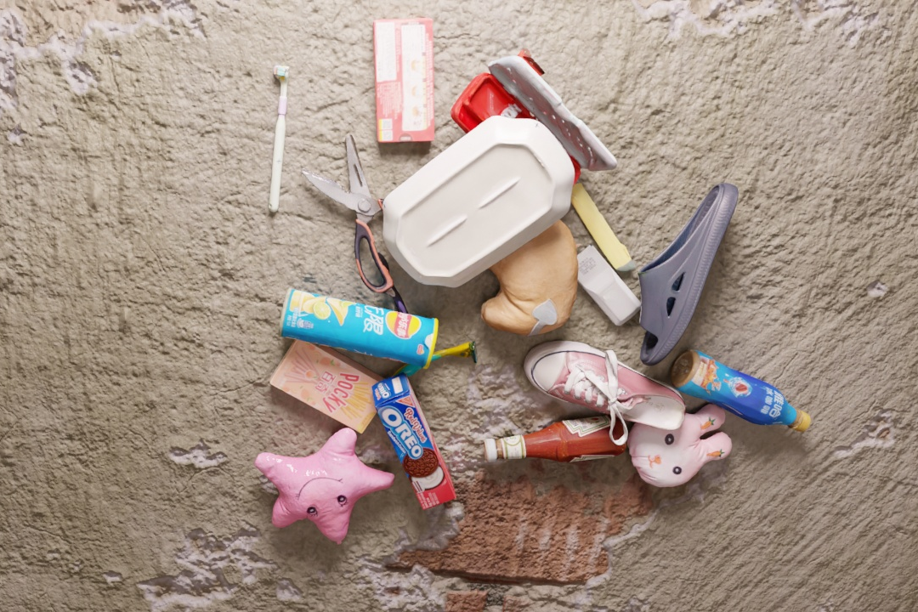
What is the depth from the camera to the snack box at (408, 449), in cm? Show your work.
Opposite edges: (385, 379), (440, 504)
Real size across the view ≈ 19.8 cm
Apparent size = √((440 - 385)² + (504 - 379)²) = 137 px
Focal length ≈ 780 px
Depth = focal length · real size / apparent size = 780 · 19.8 / 137 = 112.7 cm
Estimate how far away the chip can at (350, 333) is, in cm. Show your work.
Opposite edges: (281, 311), (435, 344)
Real size across the view ≈ 21.6 cm
Apparent size = √((435 - 281)² + (344 - 311)²) = 157 px
Depth = focal length · real size / apparent size = 780 · 21.6 / 157 = 107.3 cm
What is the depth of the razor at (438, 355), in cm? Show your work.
Opposite edges: (396, 372), (476, 355)
Real size across the view ≈ 11.8 cm
Apparent size = √((476 - 396)² + (372 - 355)²) = 82 px
Depth = focal length · real size / apparent size = 780 · 11.8 / 82 = 112.2 cm
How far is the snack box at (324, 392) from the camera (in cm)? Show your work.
Opposite edges: (280, 360), (376, 413)
Real size across the view ≈ 15.7 cm
Apparent size = √((376 - 280)² + (413 - 360)²) = 110 px
Depth = focal length · real size / apparent size = 780 · 15.7 / 110 = 111.3 cm
